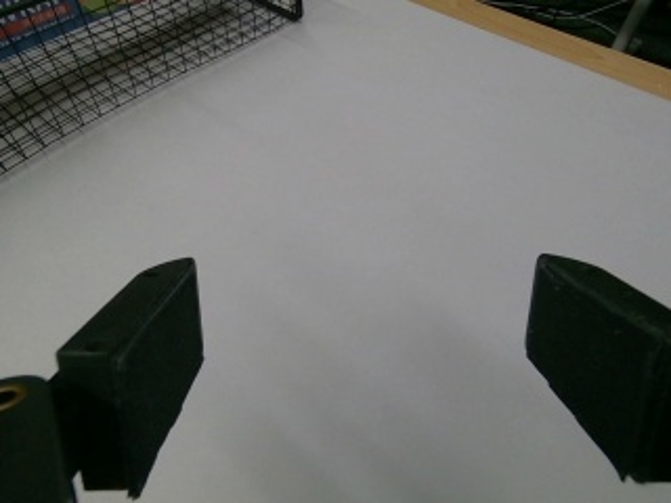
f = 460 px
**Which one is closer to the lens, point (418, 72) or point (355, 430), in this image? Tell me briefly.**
Point (355, 430) is nearer the lens.

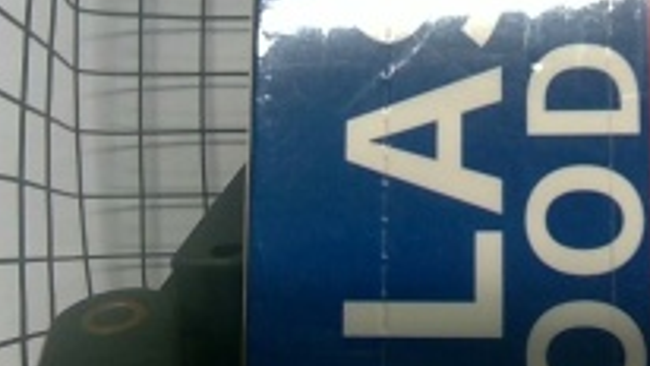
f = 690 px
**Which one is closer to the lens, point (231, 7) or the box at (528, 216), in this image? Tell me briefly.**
The box at (528, 216) is nearer the lens.

